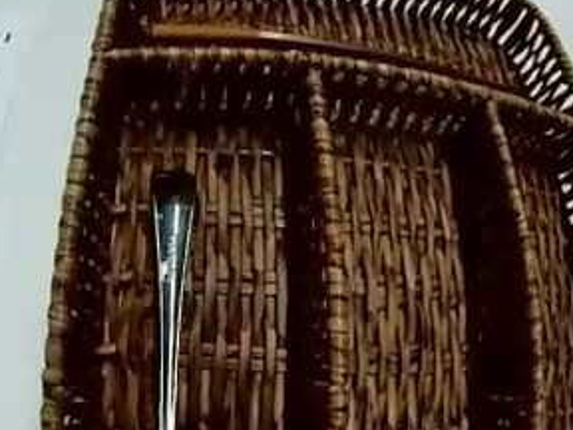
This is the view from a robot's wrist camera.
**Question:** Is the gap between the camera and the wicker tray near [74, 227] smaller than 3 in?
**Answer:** no

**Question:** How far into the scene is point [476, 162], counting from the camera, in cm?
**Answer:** 17.7 cm

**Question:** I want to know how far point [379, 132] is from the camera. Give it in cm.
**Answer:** 19.4 cm

